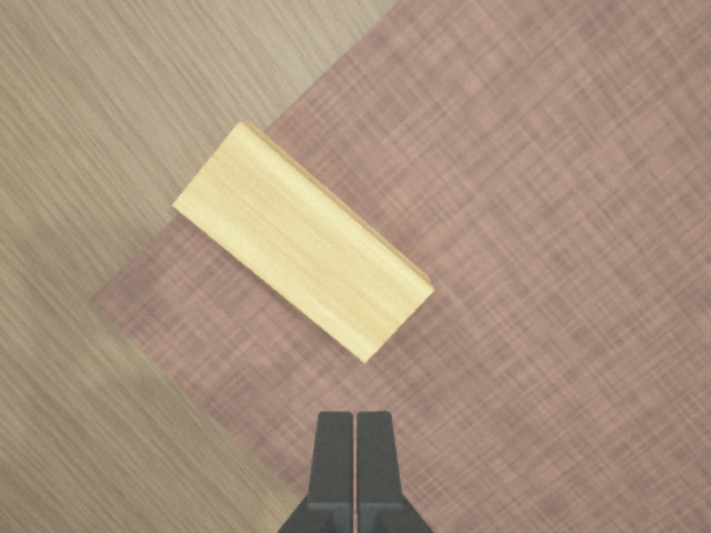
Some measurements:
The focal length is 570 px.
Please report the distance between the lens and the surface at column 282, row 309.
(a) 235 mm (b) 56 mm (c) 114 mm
a
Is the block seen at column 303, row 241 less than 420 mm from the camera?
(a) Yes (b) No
a
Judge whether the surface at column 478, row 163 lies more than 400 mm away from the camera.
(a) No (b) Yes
a
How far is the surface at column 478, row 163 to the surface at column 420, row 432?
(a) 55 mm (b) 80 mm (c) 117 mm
c
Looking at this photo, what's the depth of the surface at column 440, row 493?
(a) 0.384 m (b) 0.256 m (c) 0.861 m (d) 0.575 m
b
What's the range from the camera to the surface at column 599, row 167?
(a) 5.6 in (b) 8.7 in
b
